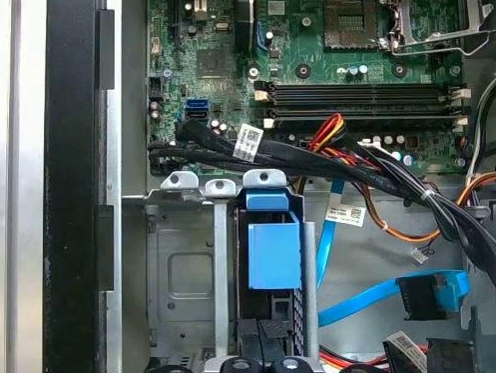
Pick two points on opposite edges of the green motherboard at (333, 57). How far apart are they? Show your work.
Real span ≈ 24.0 cm
Edge pixels: (150, 57), (460, 57)
Apparent span = 460 - 150 = 310 px
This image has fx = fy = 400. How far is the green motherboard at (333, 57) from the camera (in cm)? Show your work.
Distance from the camera = focal length * real span / apparent span = 400 * 24.0 / 310 = 31.0 cm
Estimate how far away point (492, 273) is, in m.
0.205
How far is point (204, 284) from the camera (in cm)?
31.1
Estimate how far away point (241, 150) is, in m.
0.235
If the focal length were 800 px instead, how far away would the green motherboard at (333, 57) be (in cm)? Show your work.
Distance from the camera = focal length * real span / apparent span = 800 * 24.0 / 310 = 61.9 cm
